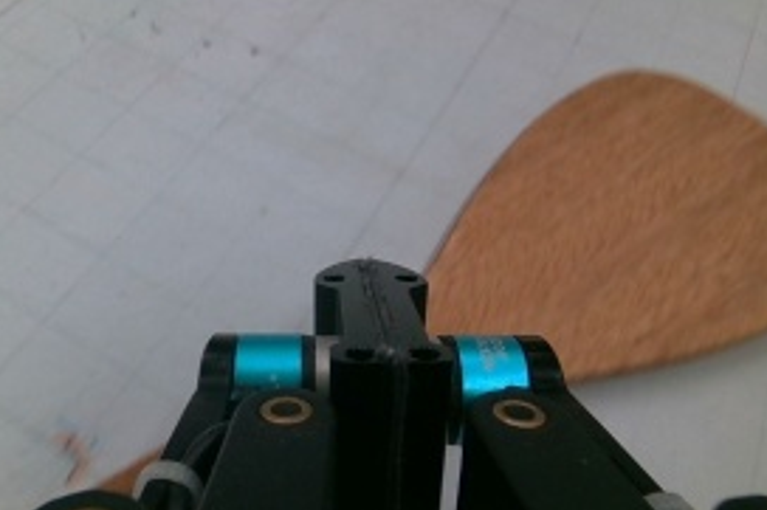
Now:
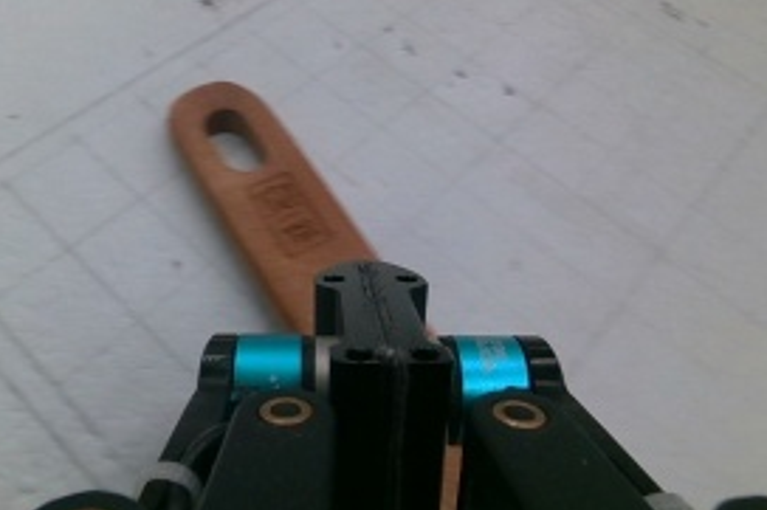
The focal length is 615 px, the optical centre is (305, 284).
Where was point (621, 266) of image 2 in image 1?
[365, 193]
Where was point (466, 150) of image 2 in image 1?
[213, 114]
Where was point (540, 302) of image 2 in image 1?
[288, 241]
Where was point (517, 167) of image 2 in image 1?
[263, 121]
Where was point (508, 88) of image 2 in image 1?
[254, 49]
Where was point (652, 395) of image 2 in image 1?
hidden
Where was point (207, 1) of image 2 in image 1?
out of view
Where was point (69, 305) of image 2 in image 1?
out of view
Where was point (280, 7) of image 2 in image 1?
[22, 10]
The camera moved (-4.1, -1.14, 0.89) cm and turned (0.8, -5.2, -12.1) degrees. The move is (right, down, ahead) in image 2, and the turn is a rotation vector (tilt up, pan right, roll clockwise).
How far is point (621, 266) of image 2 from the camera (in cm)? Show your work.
In image 1: (365, 193)
Lens distortion: small
Without the rotation = (365, 193) rotated by (-0.8, 5.2, 12.1) degrees = (439, 221)
Parallax in x = 439 - 621 = -182 px
Pixels from centre = 439 - 305 = 134 px
Depth = (focal length * move right - pixels from centre * move ahead) / parallax = (615 * (-4.1) - 134 * 0.89) / (-182) = (-2521.5 - 119.26) / (-182) = -2640.76 / (-182) = 14.5 cm
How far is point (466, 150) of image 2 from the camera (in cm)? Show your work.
In image 1: (213, 114)
Lens distortion: small
Without the rotation = (213, 114) rotated by (-0.8, 5.2, 12.1) degrees = (306, 115)
Parallax in x = 306 - 466 = -160 px
Pixels from centre = 306 - 305 = 1 px
Depth = (focal length * move right - pixels from centre * move ahead) / parallax = (615 * (-4.1) - 1 * 0.89) / (-160) = (-2521.5 - 0.89) / (-160) = -2522.39 / (-160) = 15.8 cm
